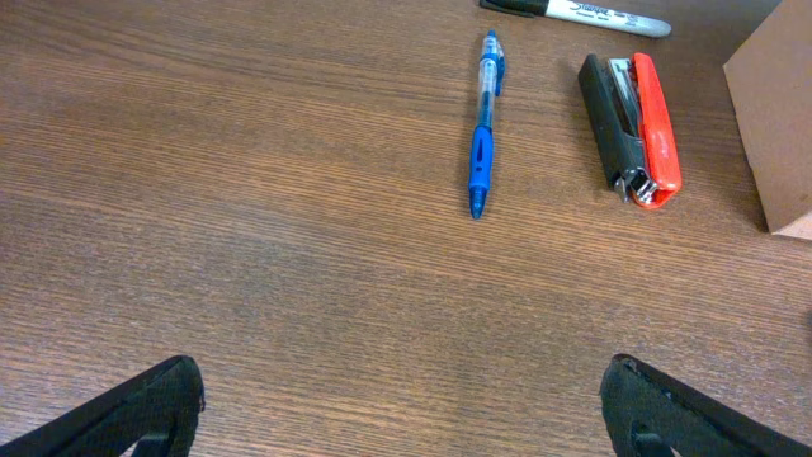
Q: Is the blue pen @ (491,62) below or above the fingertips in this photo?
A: The blue pen @ (491,62) appears above the fingertips in the photo.
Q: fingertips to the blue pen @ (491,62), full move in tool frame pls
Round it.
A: It's 0.05 meters right, 0.05 meters up and 0.21 meters forward in the gripper's frame.
